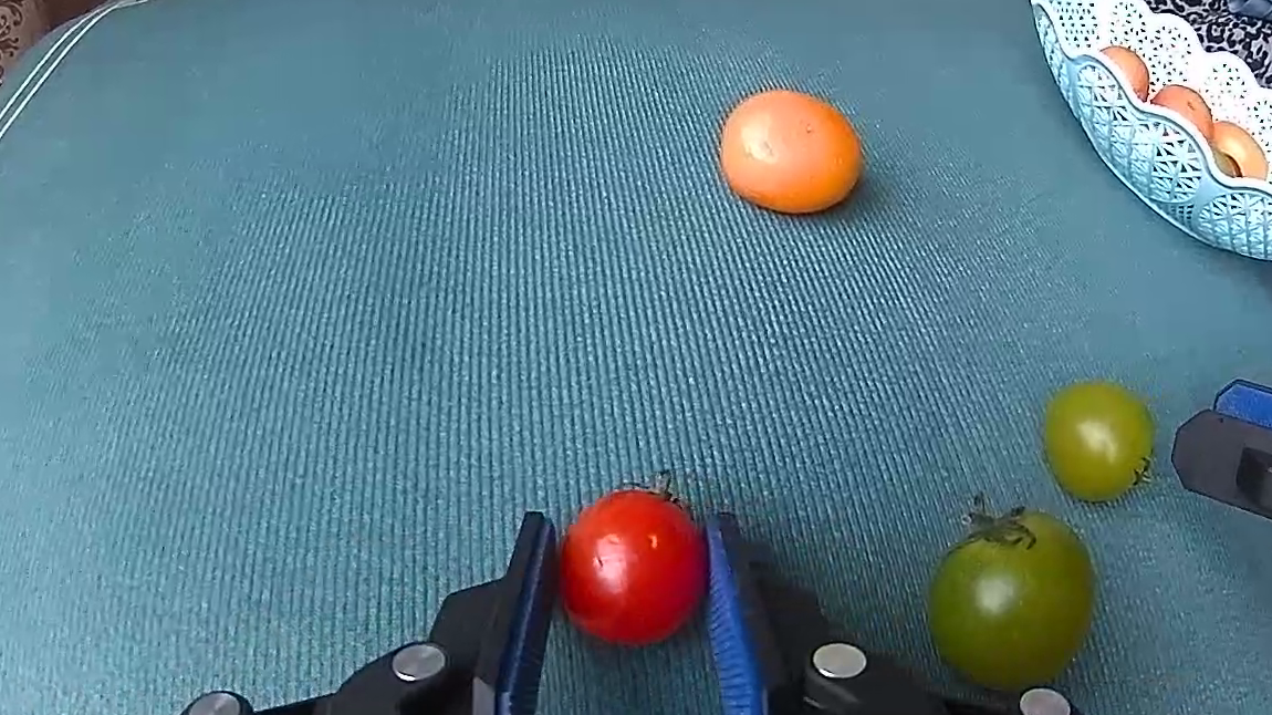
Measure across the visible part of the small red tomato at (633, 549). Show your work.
True size: about 2.7 cm
Opposite edges: (633, 489), (633, 644)
Apparent size = 644 - 489 = 155 px
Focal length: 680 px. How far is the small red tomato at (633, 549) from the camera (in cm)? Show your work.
Distance from the camera = focal length * true size / apparent size = 680 * 2.7 / 155 = 11.8 cm
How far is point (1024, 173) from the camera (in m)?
0.231
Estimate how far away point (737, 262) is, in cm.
18.3
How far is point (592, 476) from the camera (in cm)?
14.0
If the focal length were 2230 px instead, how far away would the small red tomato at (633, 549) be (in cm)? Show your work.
Distance from the camera = focal length * true size / apparent size = 2230 * 2.7 / 155 = 38.8 cm
